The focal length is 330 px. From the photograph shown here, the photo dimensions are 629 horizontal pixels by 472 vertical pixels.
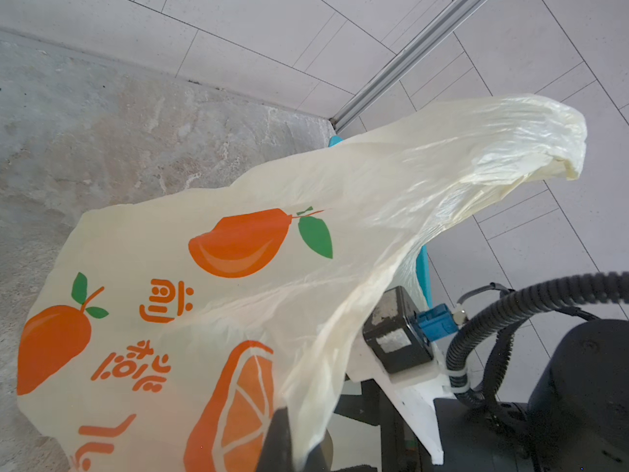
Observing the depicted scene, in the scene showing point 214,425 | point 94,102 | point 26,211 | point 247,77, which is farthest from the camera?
point 247,77

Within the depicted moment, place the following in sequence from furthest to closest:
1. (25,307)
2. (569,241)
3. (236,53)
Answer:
(569,241), (236,53), (25,307)

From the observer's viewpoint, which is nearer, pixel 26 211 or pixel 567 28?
pixel 26 211

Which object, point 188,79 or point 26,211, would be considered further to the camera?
point 188,79

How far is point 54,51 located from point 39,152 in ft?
0.476

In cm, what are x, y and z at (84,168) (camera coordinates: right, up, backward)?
(-25.4, 6.9, -33.7)

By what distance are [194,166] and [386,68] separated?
21.15 inches

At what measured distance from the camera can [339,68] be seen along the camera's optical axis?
70.1cm

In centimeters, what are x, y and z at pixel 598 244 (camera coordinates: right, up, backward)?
(50.0, -1.3, -62.3)

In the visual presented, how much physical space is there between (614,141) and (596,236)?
0.509ft

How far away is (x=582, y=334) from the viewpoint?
0.552ft

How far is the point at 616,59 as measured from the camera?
591 mm

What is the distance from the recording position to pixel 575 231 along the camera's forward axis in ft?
2.100

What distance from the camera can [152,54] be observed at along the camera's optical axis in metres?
0.469

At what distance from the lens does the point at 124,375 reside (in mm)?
143

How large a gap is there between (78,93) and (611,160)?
82.9cm

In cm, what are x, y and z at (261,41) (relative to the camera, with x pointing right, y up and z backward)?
(-9.3, 30.8, -54.6)

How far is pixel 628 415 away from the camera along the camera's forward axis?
148 mm

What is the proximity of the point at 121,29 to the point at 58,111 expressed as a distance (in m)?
0.154

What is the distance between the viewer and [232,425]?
12.5cm

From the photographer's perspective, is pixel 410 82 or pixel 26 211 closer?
pixel 26 211

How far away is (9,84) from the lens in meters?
0.317

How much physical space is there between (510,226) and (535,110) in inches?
22.50
